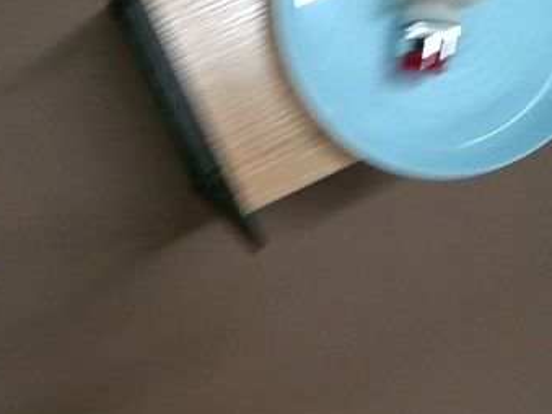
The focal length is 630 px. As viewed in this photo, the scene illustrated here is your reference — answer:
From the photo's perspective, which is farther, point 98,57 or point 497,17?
point 98,57

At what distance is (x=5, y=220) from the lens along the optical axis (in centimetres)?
47.2

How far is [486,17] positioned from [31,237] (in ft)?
1.140

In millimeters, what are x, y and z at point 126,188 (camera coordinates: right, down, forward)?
(-118, -15, 490)

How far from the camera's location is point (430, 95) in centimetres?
37.0

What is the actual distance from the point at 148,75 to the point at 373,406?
341 mm

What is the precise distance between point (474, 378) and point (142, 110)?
37.3 centimetres

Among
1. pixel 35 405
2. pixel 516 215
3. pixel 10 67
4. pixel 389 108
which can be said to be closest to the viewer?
pixel 389 108

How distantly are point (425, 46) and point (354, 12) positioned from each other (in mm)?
43

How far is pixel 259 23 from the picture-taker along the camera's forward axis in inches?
13.55

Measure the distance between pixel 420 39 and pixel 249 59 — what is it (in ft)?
0.302

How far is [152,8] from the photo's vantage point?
0.333 metres

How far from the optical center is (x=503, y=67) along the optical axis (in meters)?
0.377

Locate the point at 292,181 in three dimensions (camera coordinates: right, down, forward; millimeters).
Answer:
(8, -14, 358)

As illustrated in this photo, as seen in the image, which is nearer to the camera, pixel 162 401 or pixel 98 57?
pixel 98 57

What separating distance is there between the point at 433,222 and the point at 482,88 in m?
0.191

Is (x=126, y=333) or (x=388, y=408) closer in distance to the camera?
(x=126, y=333)

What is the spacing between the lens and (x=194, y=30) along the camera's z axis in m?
0.337

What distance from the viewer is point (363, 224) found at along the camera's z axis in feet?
1.760

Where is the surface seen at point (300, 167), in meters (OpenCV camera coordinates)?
(0.012, -0.022, 0.358)

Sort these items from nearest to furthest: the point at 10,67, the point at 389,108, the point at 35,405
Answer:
the point at 389,108 < the point at 10,67 < the point at 35,405

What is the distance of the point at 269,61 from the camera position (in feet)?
1.141

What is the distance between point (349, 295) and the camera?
0.542 metres
